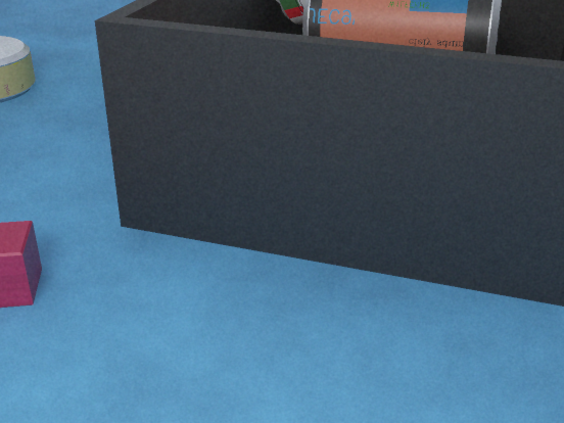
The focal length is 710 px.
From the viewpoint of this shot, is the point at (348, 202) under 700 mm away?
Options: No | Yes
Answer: Yes
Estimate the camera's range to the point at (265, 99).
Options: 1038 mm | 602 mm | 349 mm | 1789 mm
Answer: 349 mm
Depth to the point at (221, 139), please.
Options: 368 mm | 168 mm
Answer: 368 mm
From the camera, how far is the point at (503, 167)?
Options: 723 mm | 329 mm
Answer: 329 mm
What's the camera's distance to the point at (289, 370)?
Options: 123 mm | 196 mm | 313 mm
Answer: 313 mm
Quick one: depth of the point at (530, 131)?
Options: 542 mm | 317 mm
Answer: 317 mm
